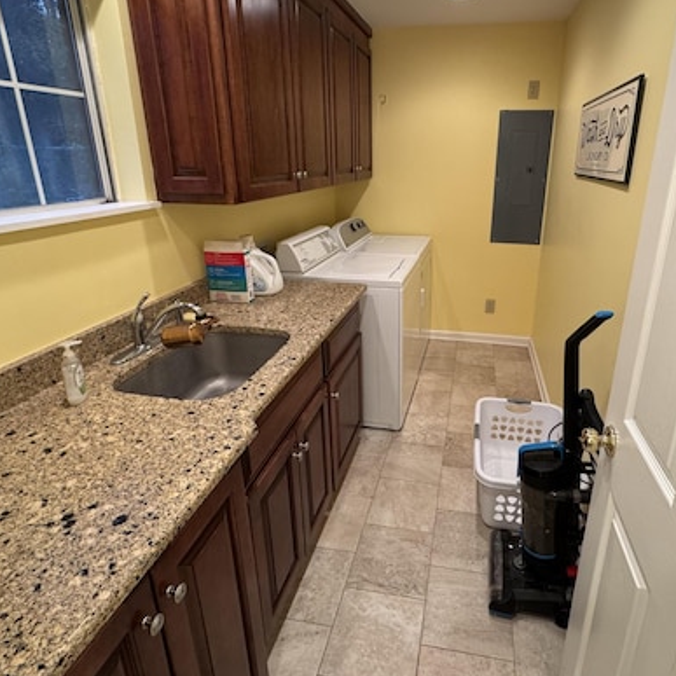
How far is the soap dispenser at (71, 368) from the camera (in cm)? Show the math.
Opposite edges: (68, 340), (76, 405)
True size ≈ 16.3 cm
Size in the image = sqrt((76 - 68)^2 + (405 - 340)^2) = 65 px
Focal length ≈ 430 px
Distance = focal length * true size / size in the image = 430 * 16.3 / 65 = 107.8 cm
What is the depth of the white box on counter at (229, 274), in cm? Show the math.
Opposite edges: (229, 240), (229, 302)
True size ≈ 25.1 cm
Size in the image = 302 - 240 = 62 px
Distance = focal length * true size / size in the image = 430 * 25.1 / 62 = 174.1 cm
